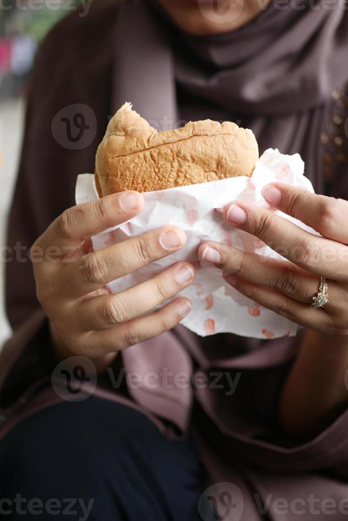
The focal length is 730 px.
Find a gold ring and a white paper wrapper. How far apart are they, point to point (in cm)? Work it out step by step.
Gold ring: at (321, 295), depth ≈ 45.4 cm
White paper wrapper: at (209, 227), depth ≈ 44.1 cm
Gap across the image ≈ 8.2 cm
Depth gap = 45.4 − 44.1 = 1.3 cm
Total distance = √(gap across the image² + depth gap²) = √(8.2² + 1.3²) = 8.3 cm
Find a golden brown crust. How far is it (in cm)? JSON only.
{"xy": [170, 154], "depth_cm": 42.5}
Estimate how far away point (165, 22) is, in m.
0.62
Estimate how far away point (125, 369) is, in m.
0.57
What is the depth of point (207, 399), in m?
0.59
